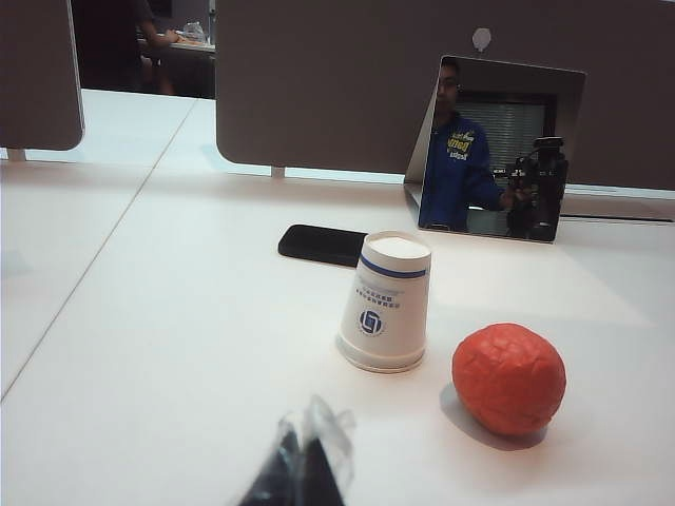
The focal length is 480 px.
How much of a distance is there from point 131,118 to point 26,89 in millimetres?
393

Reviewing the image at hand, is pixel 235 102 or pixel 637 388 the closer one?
pixel 637 388

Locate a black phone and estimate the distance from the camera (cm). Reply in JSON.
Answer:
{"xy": [321, 245], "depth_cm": 56.5}

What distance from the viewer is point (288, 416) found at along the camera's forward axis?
12.91 inches

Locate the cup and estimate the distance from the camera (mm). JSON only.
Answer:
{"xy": [386, 304], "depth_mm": 363}

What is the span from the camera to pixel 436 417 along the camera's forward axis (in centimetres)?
34.3

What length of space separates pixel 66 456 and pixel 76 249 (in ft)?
0.945

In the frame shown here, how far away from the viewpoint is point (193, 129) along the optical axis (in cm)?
106.2

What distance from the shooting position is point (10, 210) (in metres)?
0.577

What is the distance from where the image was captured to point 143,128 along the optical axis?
102.2cm

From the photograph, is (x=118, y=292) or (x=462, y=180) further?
(x=462, y=180)

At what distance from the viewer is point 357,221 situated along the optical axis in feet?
2.207

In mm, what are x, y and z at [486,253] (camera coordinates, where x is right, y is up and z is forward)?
(182, 1, 622)

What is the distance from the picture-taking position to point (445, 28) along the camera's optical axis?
751 millimetres

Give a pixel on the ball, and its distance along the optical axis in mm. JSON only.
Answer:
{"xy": [509, 376], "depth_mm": 305}

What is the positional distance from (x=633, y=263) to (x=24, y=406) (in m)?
0.692

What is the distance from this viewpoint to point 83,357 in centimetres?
35.9

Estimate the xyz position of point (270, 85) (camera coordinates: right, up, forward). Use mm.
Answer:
(-118, 263, 747)

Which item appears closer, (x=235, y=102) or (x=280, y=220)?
(x=280, y=220)

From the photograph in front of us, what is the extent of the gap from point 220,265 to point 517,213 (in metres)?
0.414
